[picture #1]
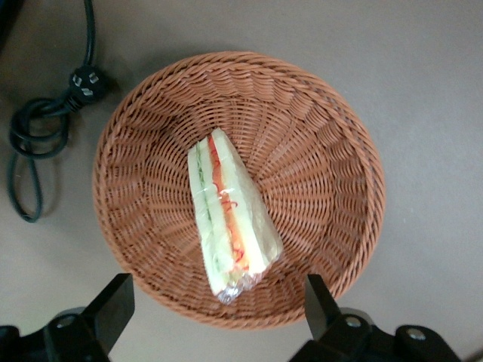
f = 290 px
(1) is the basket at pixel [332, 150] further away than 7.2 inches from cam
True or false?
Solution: true
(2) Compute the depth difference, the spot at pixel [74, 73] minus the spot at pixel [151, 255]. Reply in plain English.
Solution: -2 inches, approximately.
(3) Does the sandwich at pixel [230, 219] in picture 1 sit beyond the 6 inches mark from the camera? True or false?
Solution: true
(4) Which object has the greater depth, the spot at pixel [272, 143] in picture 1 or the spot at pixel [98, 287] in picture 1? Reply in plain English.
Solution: It would be the spot at pixel [98, 287] in picture 1.
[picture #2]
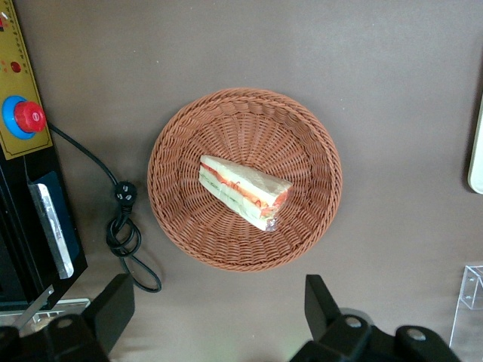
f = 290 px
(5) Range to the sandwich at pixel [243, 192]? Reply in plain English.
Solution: Estimated at 16 inches.
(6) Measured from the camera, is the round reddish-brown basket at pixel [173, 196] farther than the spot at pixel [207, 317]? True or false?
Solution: false
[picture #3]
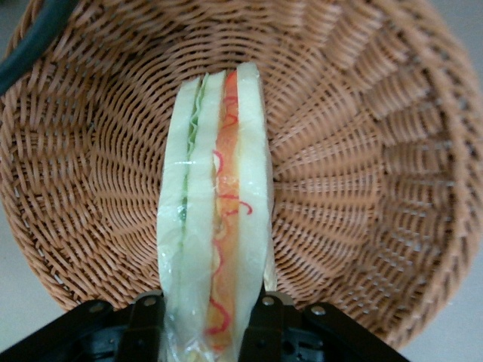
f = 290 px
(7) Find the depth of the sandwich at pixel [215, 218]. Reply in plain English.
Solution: Maybe 5 inches.
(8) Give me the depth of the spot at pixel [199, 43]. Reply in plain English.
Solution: The depth is 7 inches.
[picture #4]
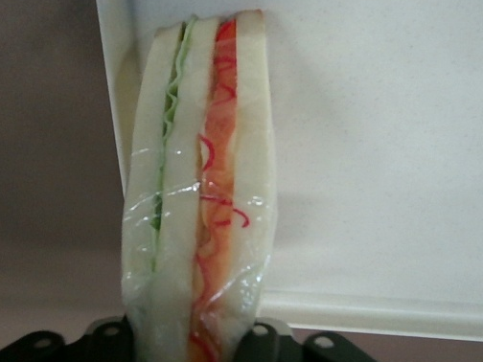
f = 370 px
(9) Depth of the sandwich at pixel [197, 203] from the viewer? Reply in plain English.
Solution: Looks like 5 inches.
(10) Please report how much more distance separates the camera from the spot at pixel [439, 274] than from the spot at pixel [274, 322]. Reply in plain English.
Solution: About 4 inches.
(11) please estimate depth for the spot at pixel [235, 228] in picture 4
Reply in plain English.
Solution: That's 5 inches.
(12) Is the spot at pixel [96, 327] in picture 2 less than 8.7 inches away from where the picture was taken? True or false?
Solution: true
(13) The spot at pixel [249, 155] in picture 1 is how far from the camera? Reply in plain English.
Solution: That's 12 inches.
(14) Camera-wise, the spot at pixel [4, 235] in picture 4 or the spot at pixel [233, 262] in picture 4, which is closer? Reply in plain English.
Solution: The spot at pixel [233, 262] in picture 4 is closer.
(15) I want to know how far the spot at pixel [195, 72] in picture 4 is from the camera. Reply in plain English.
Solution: It's roughly 5 inches from the lens.
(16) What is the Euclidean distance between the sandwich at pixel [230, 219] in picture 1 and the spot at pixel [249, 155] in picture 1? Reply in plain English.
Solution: Looks like 4 inches.
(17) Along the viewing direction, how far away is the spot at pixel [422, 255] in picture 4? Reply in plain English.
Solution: I'd say 9 inches.
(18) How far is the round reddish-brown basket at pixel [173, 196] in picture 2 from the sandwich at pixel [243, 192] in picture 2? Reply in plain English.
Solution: Roughly 6 inches in a straight line.
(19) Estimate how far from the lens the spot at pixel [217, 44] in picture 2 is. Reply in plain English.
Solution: Approximately 17 inches.
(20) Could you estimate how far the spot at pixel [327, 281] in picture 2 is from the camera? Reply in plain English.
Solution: 22 inches, roughly.
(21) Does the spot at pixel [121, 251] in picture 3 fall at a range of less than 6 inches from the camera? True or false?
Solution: false
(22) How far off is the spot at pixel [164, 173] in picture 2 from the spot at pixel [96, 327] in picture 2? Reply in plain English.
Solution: The distance is about 14 inches.
